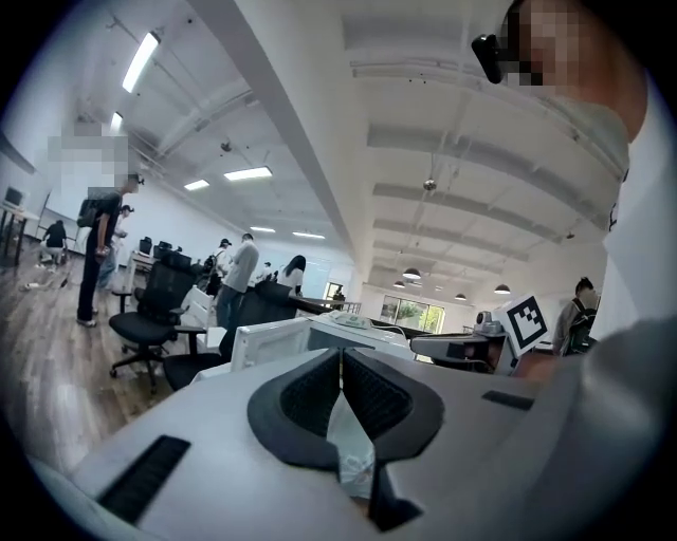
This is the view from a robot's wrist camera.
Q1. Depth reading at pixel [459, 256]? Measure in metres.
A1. 4.86

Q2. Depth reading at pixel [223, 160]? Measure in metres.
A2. 2.98

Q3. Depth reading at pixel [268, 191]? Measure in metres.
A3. 4.21

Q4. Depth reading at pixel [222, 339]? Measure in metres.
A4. 1.00

